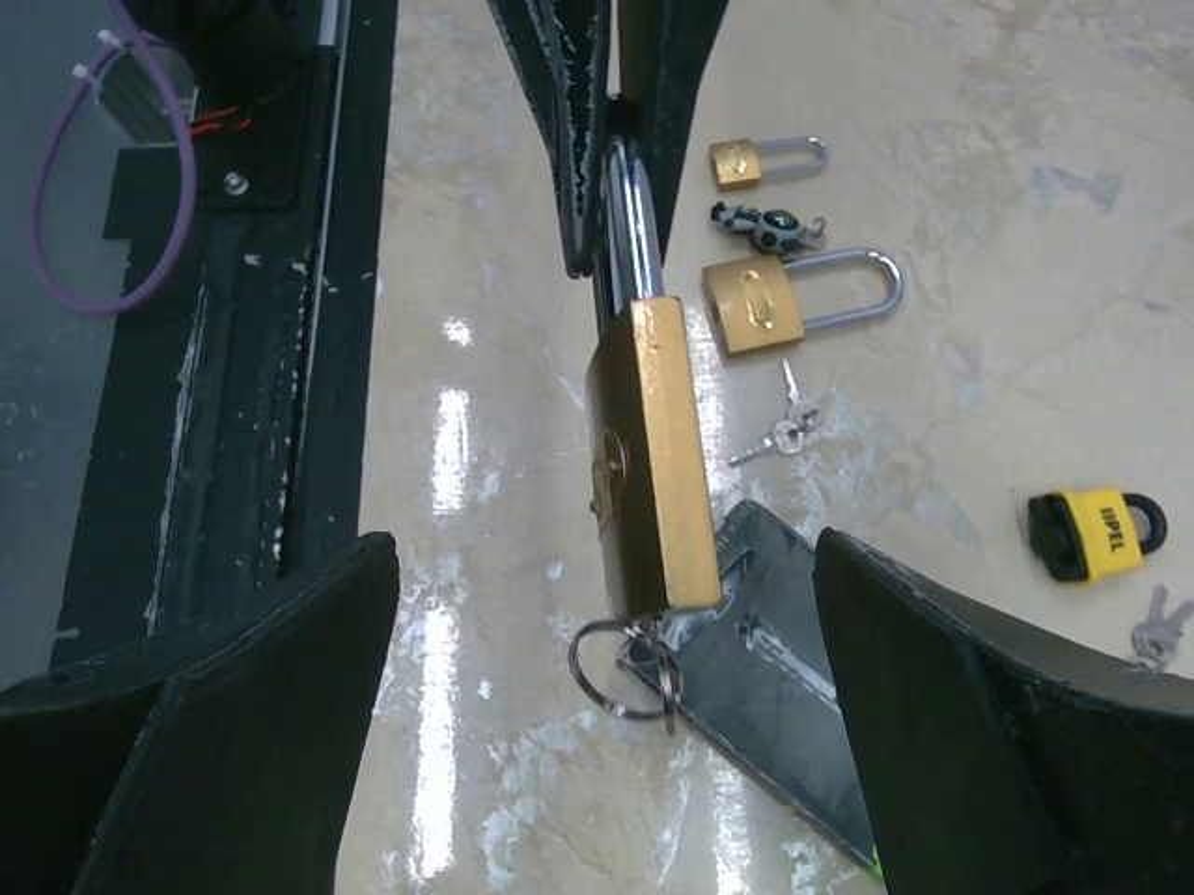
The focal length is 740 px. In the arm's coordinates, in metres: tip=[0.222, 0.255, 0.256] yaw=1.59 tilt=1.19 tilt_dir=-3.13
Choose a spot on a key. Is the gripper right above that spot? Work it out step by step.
Key: at (786, 439)
Where the gripper would land: (604, 546)
Gap right in the image ≈ 0.102 m
Gap up in the image ≈ 0.107 m
Image right, in the arm's axes = (cos(yaw), sin(yaw)) = (cos(1.59), sin(1.59)) = (-0.019, 1.000)
Image up, in the arm's axes = (-sin(yaw), cos(yaw)) = (-1.000, -0.019)
Move = gap right × image right + gap up × image up = 0.102 × (-0.019, 1.000) + 0.107 × (-1.000, -0.019) = (-0.109, 0.100) m
Target = tip + move = (0.222, 0.255) + (-0.109, 0.100) = (0.113, 0.355) m
Length of the move = √((-0.109)² + 0.100²) = 0.148 m
Lined up (within 0.02 m)? 0.148 ≥ 0.02, so no
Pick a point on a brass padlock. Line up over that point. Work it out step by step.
Brass padlock: at (752, 293)
Where the gripper would land: (604, 546)
Gap right in the image ≈ 0.086 m
Gap up in the image ≈ 0.190 m
Image right, in the arm's axes = (cos(yaw), sin(yaw)) = (cos(1.59), sin(1.59)) = (-0.019, 1.000)
Image up, in the arm's axes = (-sin(yaw), cos(yaw)) = (-1.000, -0.019)
Move = gap right × image right + gap up × image up = 0.086 × (-0.019, 1.000) + 0.190 × (-1.000, -0.019) = (-0.192, 0.082) m
Target = tip + move = (0.222, 0.255) + (-0.192, 0.082) = (0.030, 0.337) m
Length of the move = √((-0.192)² + 0.082²) = 0.209 m
Lined up before the move (within 0.02 m)? 0.209 ≥ 0.02, so no
